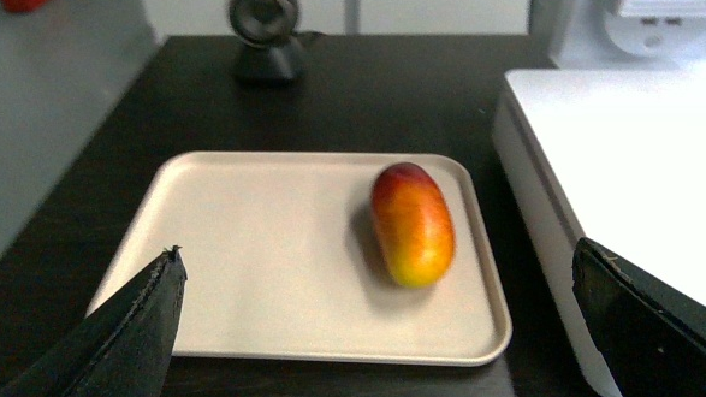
- gripper lateral delta to the red-orange oval mango: Right by 5.2 cm
- forward gap from fingertips along the approach axis to the flat beige plastic tray: 22.5 cm
- fingers-to-flat beige plastic tray vertical offset, tool frame: Down by 21.5 cm
- the red-orange oval mango ahead of fingertips along the tool axis: 20.5 cm
